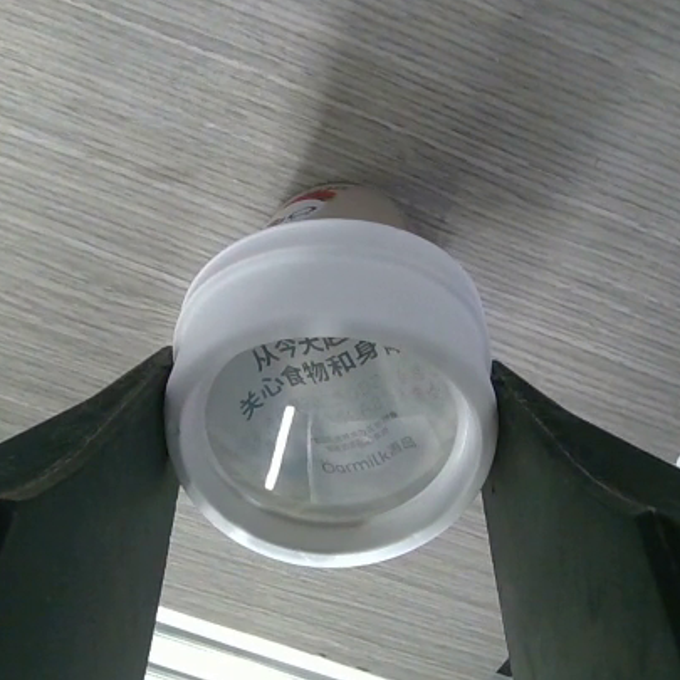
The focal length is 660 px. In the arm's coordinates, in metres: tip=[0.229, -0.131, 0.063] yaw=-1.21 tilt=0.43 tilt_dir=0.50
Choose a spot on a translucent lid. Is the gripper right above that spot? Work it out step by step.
Translucent lid: at (333, 390)
Where the gripper would land: (331, 369)
Offset right in the image ≈ 0.002 m
Offset up in the image ≈ 0.009 m (measured parallel to the ground, though from here the point appears below the landing spot)
Image right, in the arm's axes = (cos(yaw), sin(yaw)) = (cos(-1.21), sin(-1.21)) = (0.353, -0.936)
Image up, in the arm's axes = (-sin(yaw), cos(yaw)) = (0.936, 0.353)
Move = offset right × image right + offset up × image up = 0.002 × (0.353, -0.936) + 0.009 × (0.936, 0.353) = (0.009, 0.001) m
Target = tip + move = (0.229, -0.131) + (0.009, 0.001) = (0.238, -0.130) m
Distance to move = √(0.009² + 0.001²) = 0.009 m
Lined up (within 0.02 m)? 0.009 < 0.02, so yes
